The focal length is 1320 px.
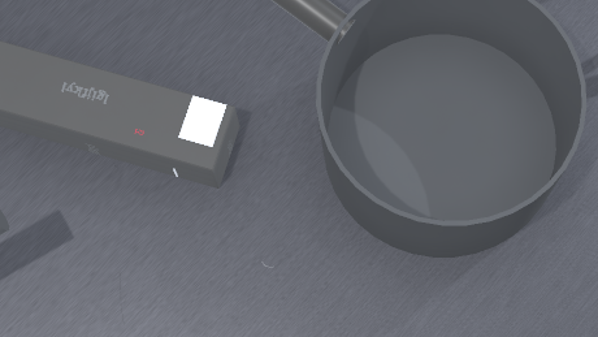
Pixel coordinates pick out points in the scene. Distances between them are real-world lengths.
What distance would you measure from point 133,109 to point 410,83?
19.4 centimetres

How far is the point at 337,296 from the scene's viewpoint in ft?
2.917

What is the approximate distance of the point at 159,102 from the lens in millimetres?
889

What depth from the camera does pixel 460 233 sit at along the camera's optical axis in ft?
2.702

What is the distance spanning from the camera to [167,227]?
908 mm

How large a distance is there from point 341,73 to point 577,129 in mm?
172

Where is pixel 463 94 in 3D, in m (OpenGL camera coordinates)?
(0.115, 0.052, -0.924)

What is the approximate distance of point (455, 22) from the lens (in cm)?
91.7

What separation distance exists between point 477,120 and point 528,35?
7.2 cm

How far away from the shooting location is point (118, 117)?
887mm

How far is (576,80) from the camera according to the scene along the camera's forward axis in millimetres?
835

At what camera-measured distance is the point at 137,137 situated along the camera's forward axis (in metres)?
0.882

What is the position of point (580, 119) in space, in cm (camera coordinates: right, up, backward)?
(17.6, 3.1, -82.0)
